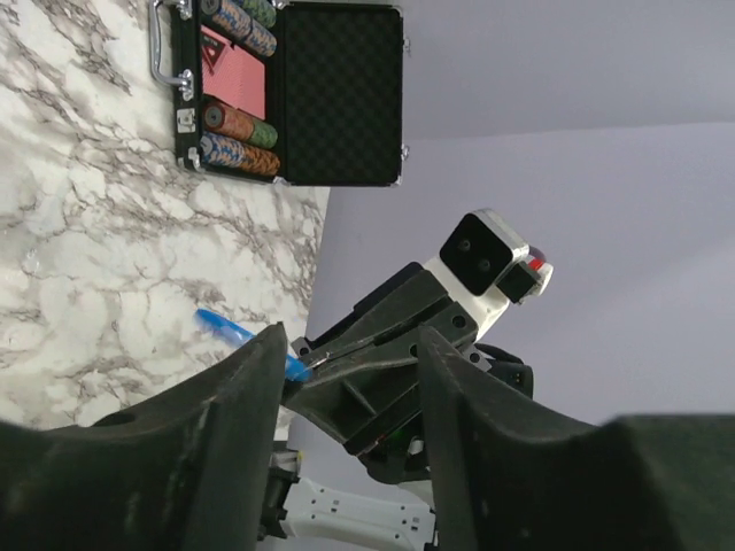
Between the spot at x=30, y=77 and the spot at x=448, y=284, the one lying at greater depth is the spot at x=30, y=77.
In this image, the depth of the spot at x=497, y=99 is roughly 93 centimetres.
The spot at x=310, y=157 is at a depth of 77 centimetres.
Of the spot at x=348, y=282 and the spot at x=85, y=133, nearest the camera position is the spot at x=85, y=133.
The distance between the camera and the spot at x=525, y=309 comes out to 91 centimetres.
